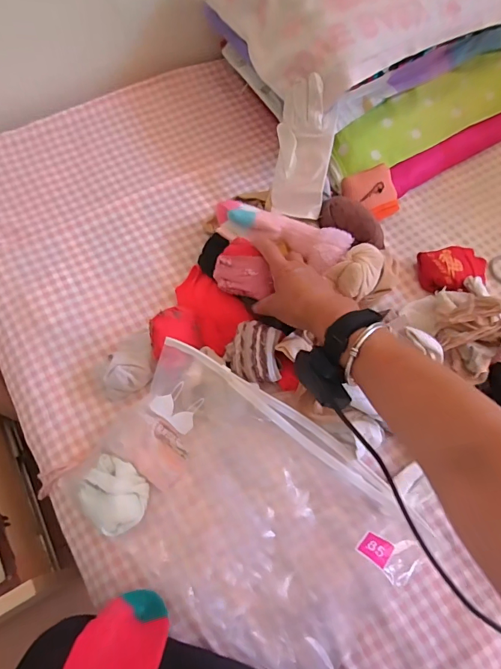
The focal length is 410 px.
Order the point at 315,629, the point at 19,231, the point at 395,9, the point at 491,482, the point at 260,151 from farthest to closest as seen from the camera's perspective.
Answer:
1. the point at 260,151
2. the point at 19,231
3. the point at 395,9
4. the point at 315,629
5. the point at 491,482

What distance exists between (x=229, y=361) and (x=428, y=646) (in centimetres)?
37.3

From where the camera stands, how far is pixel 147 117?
0.70 m

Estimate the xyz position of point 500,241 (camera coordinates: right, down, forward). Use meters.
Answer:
(0.388, -0.145, 0.638)

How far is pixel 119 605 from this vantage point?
1.339 feet

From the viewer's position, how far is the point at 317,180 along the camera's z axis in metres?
0.56

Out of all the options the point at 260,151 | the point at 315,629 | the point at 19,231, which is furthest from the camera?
the point at 260,151

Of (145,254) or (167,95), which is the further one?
(167,95)

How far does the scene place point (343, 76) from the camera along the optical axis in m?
0.54

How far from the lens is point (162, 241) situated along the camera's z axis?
616 mm

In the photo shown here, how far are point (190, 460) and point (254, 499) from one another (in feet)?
0.29

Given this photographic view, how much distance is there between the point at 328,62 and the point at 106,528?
2.071 feet

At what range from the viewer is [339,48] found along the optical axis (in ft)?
1.73

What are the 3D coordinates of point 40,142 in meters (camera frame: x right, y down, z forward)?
(-0.346, -0.315, 0.675)

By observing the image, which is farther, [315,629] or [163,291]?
[163,291]

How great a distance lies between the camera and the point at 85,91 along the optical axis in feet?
2.29

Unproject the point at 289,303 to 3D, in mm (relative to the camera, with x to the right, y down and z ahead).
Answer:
(43, -34, 453)

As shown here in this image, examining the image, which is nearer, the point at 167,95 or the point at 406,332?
the point at 406,332

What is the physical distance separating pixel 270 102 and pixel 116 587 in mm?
712

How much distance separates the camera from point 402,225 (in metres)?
0.65

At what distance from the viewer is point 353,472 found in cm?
47.2

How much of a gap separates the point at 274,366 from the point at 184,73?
578 mm

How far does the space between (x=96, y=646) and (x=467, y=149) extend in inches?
33.04
